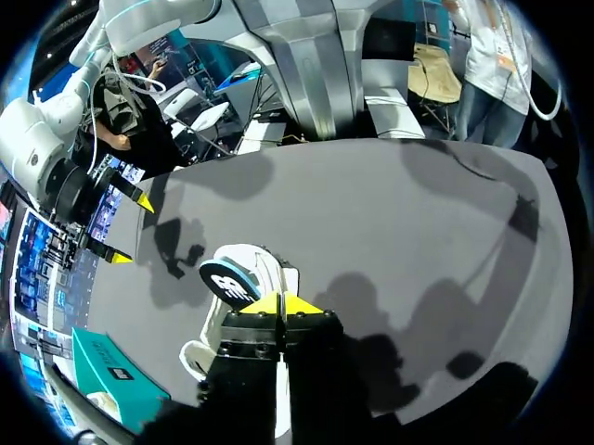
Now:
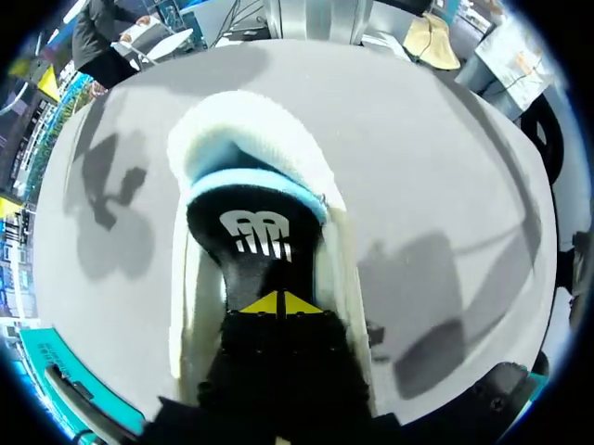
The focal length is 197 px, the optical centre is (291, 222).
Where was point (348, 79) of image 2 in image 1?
[323, 182]
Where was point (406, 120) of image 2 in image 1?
[361, 207]
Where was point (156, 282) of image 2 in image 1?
[208, 309]
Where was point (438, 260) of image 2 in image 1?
[374, 305]
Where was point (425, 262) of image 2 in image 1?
[362, 307]
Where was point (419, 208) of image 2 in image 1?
[359, 271]
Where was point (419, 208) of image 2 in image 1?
[360, 271]
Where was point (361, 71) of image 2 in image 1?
[334, 171]
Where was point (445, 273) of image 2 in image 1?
[382, 315]
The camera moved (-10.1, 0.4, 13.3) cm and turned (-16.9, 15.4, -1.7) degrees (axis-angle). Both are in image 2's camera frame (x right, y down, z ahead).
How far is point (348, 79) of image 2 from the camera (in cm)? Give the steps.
In image 1: (323, 182)
Lens distortion: too large to triangulate
Depth by eye ≈ 19.1 cm
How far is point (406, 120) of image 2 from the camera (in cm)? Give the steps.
In image 1: (361, 207)
Lens distortion: too large to triangulate
Depth by eye ≈ 17.8 cm
